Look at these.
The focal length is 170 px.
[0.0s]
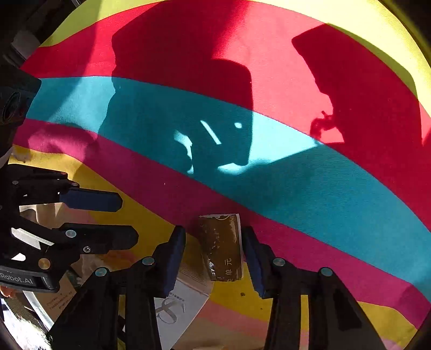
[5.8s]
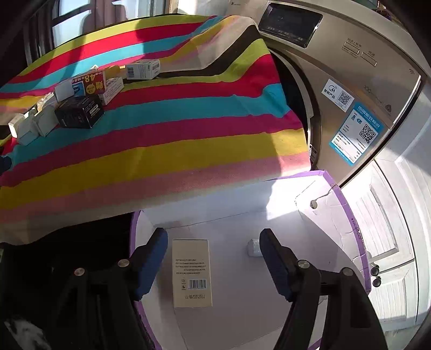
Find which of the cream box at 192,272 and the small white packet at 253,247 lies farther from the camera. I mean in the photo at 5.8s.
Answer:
The small white packet
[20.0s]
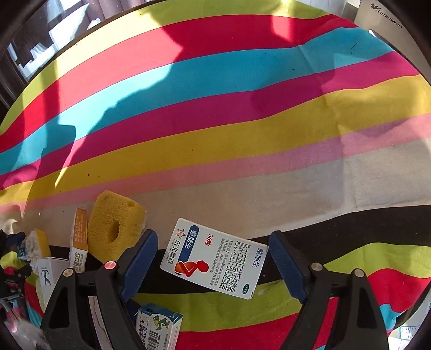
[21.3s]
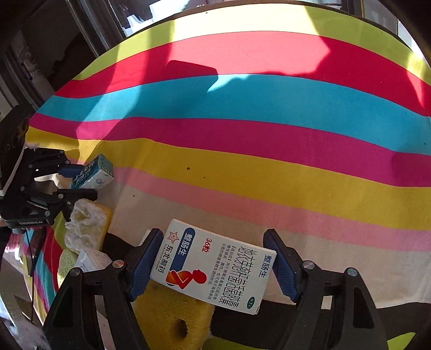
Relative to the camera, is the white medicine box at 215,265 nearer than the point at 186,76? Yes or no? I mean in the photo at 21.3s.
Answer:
Yes
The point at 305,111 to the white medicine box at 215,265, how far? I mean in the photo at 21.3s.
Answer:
18.7 cm
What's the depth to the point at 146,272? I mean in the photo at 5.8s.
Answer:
7.2 cm
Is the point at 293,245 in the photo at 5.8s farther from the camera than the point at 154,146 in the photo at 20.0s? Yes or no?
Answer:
Yes
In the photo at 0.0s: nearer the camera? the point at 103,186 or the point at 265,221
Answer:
The point at 265,221
